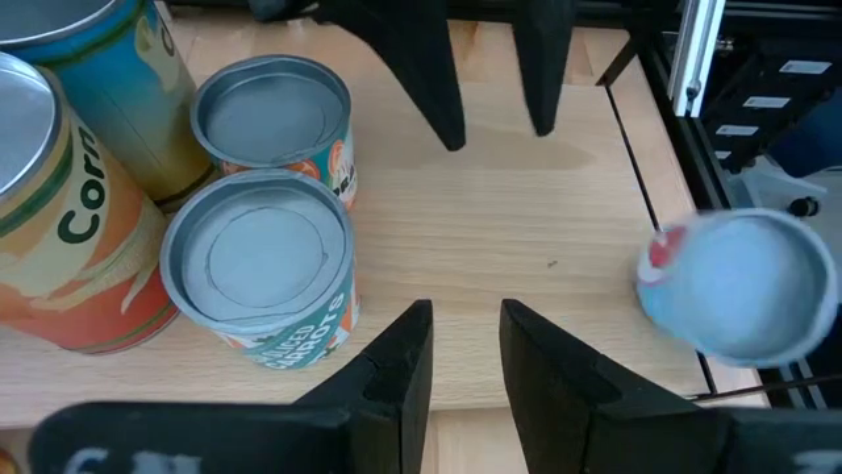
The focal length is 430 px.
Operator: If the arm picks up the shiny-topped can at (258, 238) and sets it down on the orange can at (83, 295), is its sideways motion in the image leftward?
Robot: yes
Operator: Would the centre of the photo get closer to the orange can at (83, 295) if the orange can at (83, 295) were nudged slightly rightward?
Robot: yes
